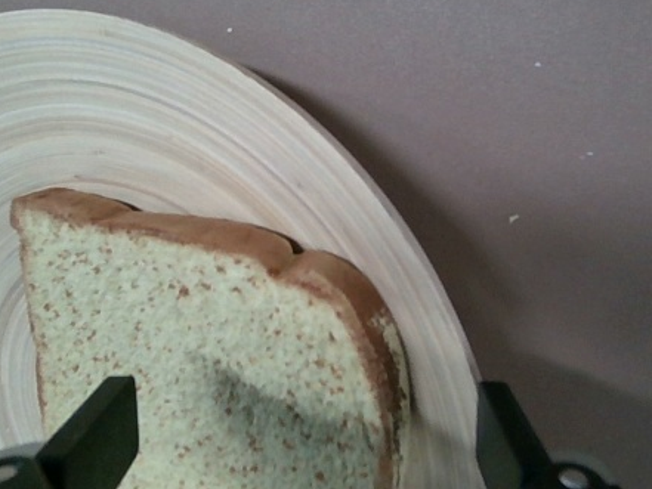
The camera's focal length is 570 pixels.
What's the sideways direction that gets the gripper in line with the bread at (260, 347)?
left

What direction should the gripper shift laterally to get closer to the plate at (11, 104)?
left

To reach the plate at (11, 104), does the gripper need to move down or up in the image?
up

